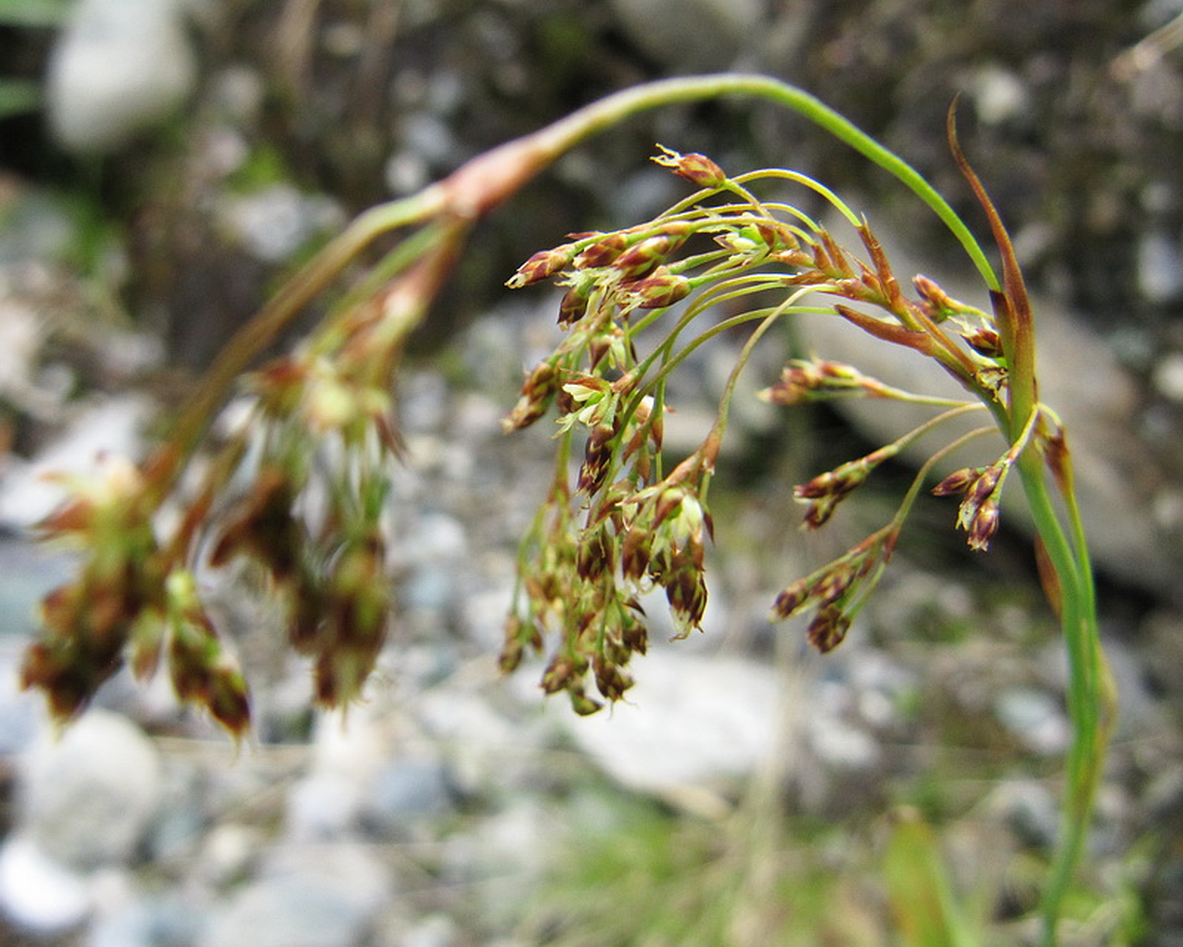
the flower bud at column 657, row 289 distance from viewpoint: 6.9 centimeters
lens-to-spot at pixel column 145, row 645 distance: 7.0 centimeters
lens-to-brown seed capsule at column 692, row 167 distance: 7.1 centimeters
